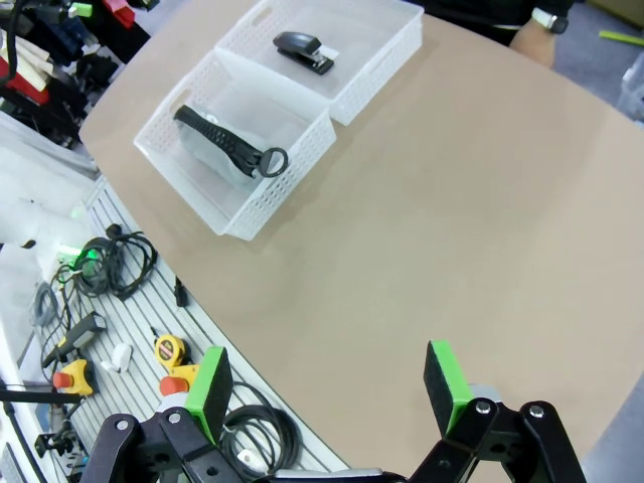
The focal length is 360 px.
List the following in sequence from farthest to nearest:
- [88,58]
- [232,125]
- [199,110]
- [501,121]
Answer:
[88,58]
[232,125]
[199,110]
[501,121]

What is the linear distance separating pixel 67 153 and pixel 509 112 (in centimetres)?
254.7

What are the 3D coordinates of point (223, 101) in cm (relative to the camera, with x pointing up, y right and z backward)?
(26.3, -17.6, -60.3)

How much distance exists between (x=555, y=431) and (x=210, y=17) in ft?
3.05

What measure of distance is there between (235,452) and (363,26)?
76.2 centimetres

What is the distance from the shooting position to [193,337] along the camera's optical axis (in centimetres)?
65.5

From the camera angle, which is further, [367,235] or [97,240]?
[97,240]

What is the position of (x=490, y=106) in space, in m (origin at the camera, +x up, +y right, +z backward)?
(0.196, 0.231, -0.442)

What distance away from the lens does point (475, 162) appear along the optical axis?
430 millimetres

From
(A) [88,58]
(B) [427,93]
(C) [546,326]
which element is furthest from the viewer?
(A) [88,58]

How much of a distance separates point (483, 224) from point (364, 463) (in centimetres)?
31.6

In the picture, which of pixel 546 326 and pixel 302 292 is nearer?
pixel 546 326

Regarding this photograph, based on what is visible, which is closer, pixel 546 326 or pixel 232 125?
pixel 546 326

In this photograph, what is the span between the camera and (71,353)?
73.5 centimetres

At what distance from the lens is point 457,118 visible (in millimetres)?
453

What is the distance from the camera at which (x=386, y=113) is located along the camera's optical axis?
1.607 feet

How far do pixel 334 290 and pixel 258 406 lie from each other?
0.893 ft

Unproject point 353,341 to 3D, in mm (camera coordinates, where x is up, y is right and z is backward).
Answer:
(-110, 37, -424)

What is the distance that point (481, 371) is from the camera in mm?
366

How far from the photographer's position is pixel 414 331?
1.326 ft

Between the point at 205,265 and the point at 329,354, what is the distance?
0.23 m

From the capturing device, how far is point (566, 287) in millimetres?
356

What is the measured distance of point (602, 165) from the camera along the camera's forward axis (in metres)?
0.37
